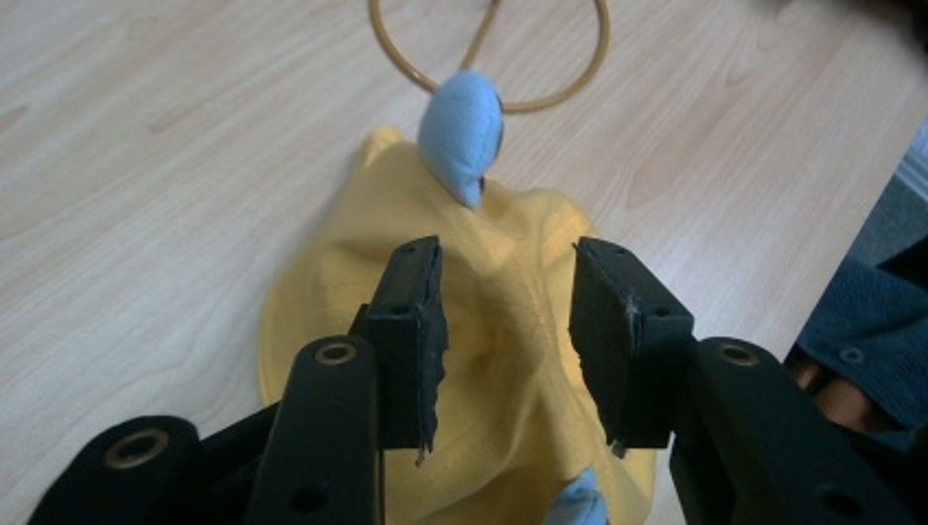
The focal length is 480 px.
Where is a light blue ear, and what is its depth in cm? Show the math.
Location: (462, 121)
Edges: (443, 183), (481, 78)
Span in pixels = sqrt((481 - 443)^2 + (183 - 78)^2) = 112 px
Real span: about 2.9 cm
Depth = focal length * real span / span in pixels = 480 * 2.9 / 112 = 12.4 cm
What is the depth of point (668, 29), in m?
0.334
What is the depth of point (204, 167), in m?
0.258
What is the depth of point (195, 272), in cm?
24.2
